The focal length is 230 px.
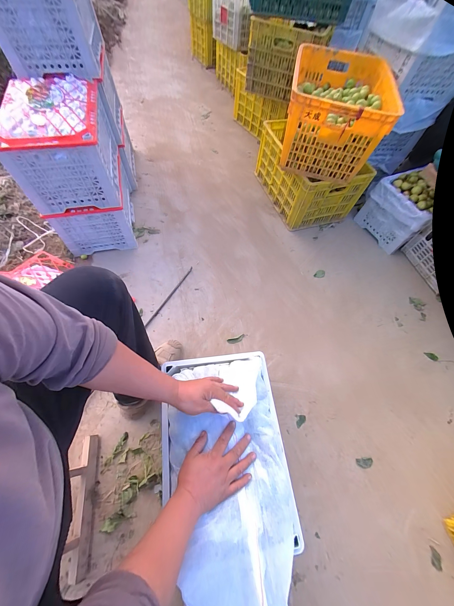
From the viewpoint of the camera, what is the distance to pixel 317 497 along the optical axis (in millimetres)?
672

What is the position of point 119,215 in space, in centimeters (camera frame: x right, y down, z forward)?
(-41.5, -33.8, 89.1)

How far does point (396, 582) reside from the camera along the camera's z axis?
23.50 inches

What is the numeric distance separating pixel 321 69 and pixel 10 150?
1209 millimetres

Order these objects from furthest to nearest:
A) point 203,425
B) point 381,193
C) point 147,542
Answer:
point 381,193, point 203,425, point 147,542

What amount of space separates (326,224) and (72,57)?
117.6 cm

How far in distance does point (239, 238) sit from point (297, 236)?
0.302m

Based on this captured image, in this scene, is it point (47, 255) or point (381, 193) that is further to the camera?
point (381, 193)

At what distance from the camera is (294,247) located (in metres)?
1.122

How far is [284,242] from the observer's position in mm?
1131

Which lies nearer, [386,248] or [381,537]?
[381,537]

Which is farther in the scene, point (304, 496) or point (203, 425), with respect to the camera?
point (304, 496)

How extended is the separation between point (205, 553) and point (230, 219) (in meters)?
1.147

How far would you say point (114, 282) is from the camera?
0.460 meters

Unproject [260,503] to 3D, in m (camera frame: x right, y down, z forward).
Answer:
(0.069, 0.408, 0.469)

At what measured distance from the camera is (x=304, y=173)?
3.101 ft

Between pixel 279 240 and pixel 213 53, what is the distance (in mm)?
1800

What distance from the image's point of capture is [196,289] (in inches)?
38.61

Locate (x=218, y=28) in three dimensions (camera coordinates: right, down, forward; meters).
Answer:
(-0.057, -1.811, 1.524)

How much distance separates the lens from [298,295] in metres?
0.989

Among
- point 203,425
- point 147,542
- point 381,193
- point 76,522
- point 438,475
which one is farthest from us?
point 381,193

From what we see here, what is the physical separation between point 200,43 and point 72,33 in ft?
5.307

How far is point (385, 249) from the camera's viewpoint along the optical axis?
1118 mm
